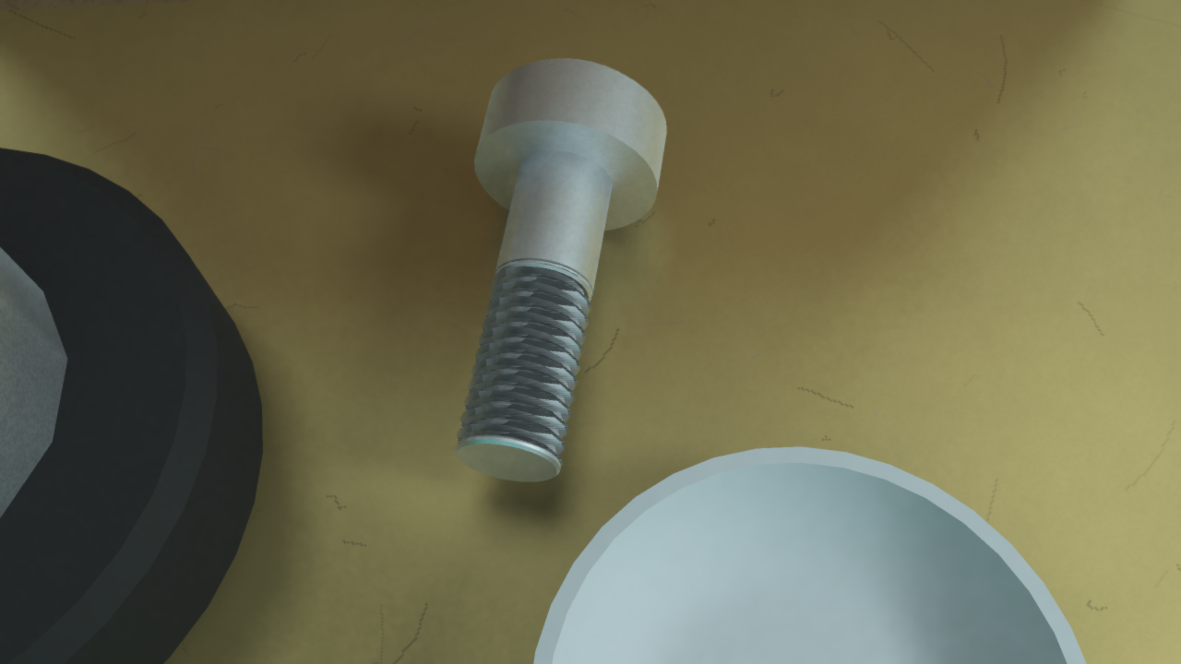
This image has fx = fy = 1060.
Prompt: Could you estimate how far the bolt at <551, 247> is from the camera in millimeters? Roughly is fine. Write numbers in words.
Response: One hundred ninety-nine millimetres.

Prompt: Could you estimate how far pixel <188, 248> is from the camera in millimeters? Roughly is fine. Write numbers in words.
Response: Two hundred thirty-four millimetres.

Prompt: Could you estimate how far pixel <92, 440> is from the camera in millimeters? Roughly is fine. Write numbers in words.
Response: One hundred seventy-six millimetres.

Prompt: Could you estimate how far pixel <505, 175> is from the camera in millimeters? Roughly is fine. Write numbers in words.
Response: Two hundred nineteen millimetres.

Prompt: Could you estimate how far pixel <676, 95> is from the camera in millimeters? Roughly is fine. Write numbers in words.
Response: Two hundred fifty-one millimetres.

